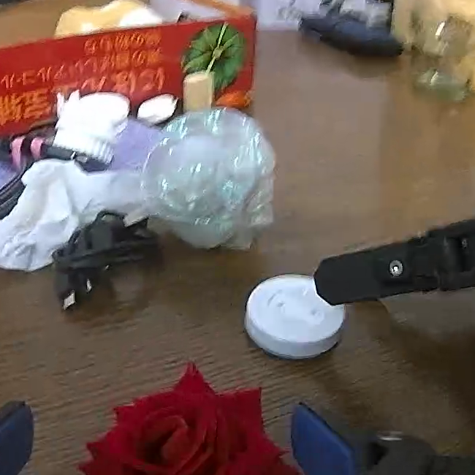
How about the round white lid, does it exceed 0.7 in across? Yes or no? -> Yes
